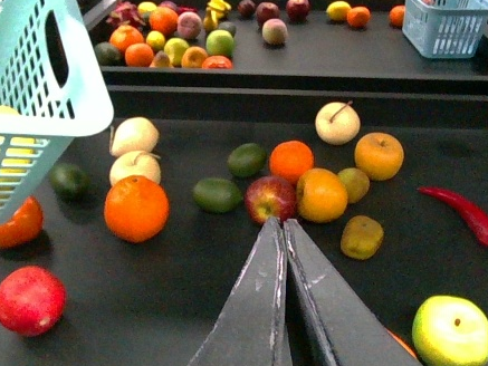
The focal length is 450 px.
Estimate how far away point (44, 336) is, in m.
0.546
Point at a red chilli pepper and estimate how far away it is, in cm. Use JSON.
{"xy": [476, 217], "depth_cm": 68.8}
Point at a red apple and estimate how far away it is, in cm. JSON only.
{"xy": [30, 300], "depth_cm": 51.6}
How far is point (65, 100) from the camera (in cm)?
40.0
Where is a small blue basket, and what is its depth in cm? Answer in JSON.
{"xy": [442, 18], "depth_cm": 128.4}
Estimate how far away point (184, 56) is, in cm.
121.5
